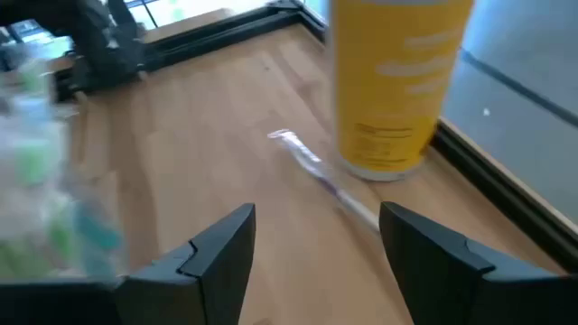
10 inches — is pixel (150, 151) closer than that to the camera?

No.

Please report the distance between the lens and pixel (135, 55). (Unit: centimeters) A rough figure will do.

50

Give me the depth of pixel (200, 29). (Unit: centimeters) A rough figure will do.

55

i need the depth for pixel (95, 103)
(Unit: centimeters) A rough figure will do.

47

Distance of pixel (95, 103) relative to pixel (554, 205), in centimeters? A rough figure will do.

62

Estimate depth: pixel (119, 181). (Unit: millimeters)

360

